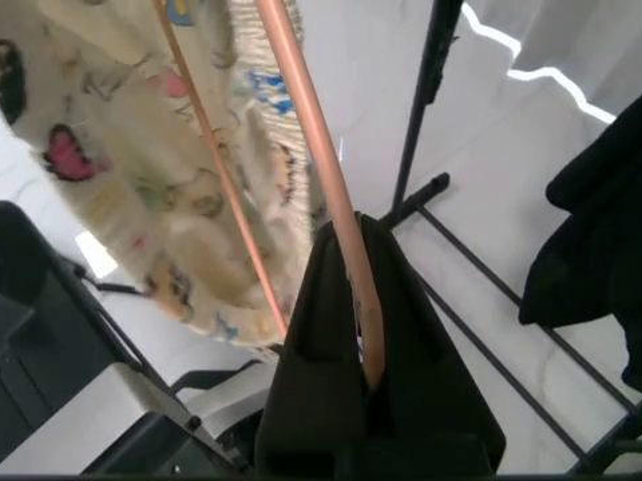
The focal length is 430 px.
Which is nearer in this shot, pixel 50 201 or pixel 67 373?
pixel 67 373

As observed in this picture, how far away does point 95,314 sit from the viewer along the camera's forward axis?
0.367 meters

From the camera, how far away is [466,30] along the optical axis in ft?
4.833

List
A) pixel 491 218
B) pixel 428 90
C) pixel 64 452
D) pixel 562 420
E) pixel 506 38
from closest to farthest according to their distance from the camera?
pixel 64 452
pixel 428 90
pixel 562 420
pixel 491 218
pixel 506 38

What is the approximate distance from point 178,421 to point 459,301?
2.947 ft

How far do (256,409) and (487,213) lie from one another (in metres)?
0.814

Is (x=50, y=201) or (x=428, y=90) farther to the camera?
(x=50, y=201)

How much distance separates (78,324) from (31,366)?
4.8 centimetres

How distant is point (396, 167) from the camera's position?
1.282m

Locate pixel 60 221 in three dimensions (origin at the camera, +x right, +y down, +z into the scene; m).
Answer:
(-0.748, -0.056, 1.221)

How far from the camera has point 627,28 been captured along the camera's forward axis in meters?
1.138

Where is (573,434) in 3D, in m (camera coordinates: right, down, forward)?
(0.564, 0.437, 0.971)

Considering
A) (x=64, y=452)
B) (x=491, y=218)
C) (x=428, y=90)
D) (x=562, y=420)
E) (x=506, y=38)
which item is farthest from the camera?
(x=506, y=38)

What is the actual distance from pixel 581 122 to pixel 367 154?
2.157ft

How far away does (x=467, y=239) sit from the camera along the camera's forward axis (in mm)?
1180

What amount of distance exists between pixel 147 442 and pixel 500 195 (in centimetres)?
114.1

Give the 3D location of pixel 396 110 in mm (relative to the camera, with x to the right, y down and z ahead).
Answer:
(235, -410, 1361)

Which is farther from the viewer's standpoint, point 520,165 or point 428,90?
point 520,165

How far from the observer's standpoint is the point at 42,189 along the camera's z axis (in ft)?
4.147

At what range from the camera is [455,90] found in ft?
4.545

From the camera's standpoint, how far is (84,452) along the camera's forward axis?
0.317 m

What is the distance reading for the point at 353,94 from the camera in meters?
1.396

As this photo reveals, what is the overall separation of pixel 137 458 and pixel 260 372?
508mm
